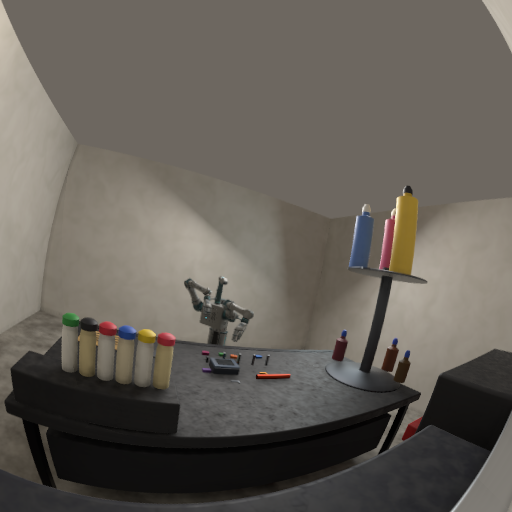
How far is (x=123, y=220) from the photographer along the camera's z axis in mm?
3712

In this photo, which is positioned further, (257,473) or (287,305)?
(287,305)

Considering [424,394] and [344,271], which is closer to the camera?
[424,394]

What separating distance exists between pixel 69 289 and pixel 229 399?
372.0 cm

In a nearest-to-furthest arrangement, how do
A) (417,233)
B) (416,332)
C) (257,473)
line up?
(257,473), (416,332), (417,233)

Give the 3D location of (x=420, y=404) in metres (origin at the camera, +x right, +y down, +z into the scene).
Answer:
(2.269, 2.048, 2.451)

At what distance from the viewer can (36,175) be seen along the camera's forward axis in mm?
2261

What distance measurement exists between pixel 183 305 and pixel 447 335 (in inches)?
163.57

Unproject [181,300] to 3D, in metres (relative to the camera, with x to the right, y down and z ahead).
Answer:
(-1.301, 0.777, 4.146)

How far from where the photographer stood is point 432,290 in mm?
2836

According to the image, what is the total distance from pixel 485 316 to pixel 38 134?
19.389ft

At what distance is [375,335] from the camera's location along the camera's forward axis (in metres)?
1.819

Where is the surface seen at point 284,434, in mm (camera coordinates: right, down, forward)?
(135, 843, 954)

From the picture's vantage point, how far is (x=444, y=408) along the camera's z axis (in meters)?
0.660

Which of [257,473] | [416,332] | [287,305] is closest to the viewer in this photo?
[257,473]

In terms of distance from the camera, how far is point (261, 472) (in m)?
1.076

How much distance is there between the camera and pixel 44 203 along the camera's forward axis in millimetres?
2725

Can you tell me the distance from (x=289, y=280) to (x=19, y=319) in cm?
491.3

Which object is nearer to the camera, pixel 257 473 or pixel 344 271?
pixel 257 473

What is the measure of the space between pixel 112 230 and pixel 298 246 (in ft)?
11.693

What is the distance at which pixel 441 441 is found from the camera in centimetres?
46.1

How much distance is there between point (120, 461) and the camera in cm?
77.4

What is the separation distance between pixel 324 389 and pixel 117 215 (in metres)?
3.882
